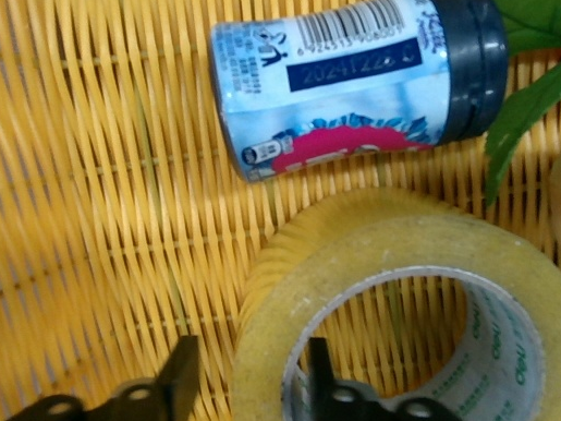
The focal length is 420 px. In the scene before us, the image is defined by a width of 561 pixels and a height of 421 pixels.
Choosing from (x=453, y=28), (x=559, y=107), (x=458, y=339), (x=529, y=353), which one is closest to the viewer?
(x=453, y=28)

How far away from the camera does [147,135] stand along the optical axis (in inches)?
6.30

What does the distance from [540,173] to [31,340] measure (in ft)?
0.640

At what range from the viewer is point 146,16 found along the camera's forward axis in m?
0.147

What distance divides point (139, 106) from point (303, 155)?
0.071 metres

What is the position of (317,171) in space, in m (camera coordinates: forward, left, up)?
(0.161, -0.014, 0.015)

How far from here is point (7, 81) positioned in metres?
0.138

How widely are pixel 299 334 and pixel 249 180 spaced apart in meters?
0.048

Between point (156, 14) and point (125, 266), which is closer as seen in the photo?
point (156, 14)

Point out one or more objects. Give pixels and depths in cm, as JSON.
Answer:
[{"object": "blue-white label", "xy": [357, 75], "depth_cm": 11.1}, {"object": "translucent yellowish packing tape roll", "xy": [423, 261], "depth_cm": 11.8}]

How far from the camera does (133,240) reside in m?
0.169

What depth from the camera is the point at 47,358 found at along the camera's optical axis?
0.490 feet

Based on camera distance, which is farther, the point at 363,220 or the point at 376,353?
the point at 376,353

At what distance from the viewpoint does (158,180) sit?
0.163 m

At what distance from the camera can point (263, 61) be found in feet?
0.366

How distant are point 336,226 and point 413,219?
24 mm

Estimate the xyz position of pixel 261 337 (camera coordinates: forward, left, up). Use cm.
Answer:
(12.3, 0.5, -3.7)

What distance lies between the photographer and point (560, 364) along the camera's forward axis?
127 millimetres
